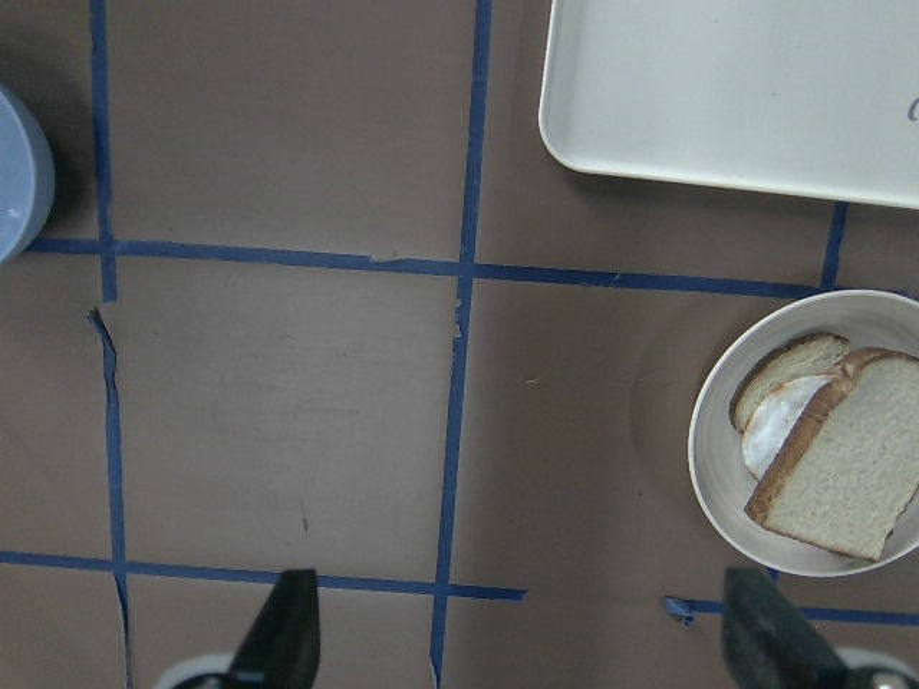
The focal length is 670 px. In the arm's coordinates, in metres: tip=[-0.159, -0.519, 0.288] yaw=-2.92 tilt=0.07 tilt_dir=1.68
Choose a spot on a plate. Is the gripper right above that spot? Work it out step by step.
Plate: at (714, 431)
Spot straight below the gripper: (487, 352)
Error right in the picture ≈ 0.153 m
Error up in the picture ≈ -0.056 m
Picture right, in the arm's axes = (cos(yaw), sin(yaw)) = (cos(-2.92), sin(-2.92)) = (-0.976, -0.220)
Picture up, in the arm's axes = (-sin(yaw), cos(yaw)) = (0.220, -0.976)
Move = error right · picture right + error up · picture up = 0.153 · (-0.976, -0.220) + (-0.056) · (0.220, -0.976) = (-0.162, 0.021) m
Goal = tip + move = (-0.159, -0.519) + (-0.162, 0.021) = (-0.321, -0.498) m
Length of the move = √((-0.162)² + 0.021²) = 0.163 m
Lined up (within 0.02 m)? 0.163 ≥ 0.02, so no
